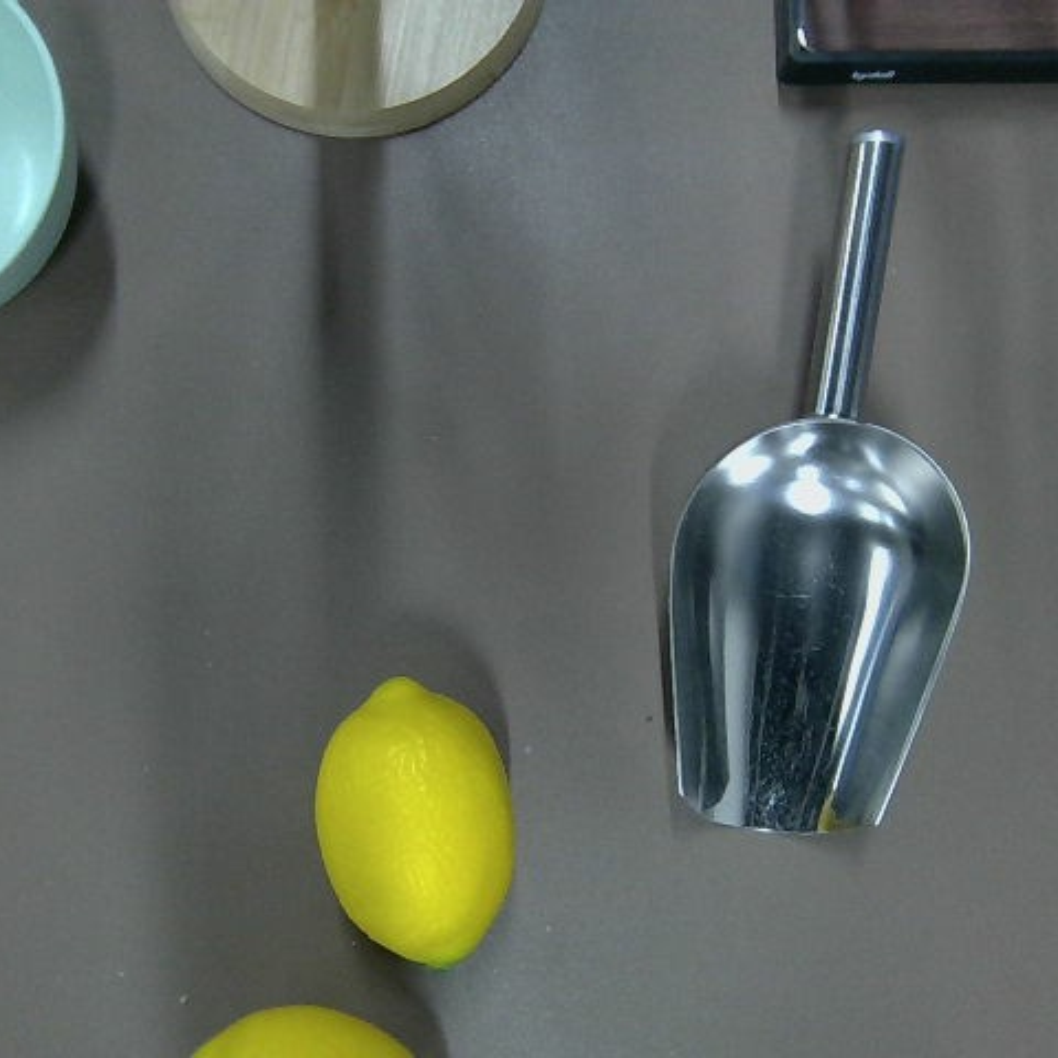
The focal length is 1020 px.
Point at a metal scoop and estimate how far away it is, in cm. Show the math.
Position in the image: (821, 552)
Endpoints: (733, 452), (965, 534)
Apparent size = sqrt((965 - 733)^2 + (534 - 452)^2) = 246 px
True size ≈ 8.0 cm
Distance from the camera = focal length * true size / apparent size = 1020 * 8.0 / 246 = 33.2 cm
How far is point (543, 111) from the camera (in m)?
0.388
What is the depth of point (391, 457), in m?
0.380
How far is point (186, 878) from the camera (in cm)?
37.1
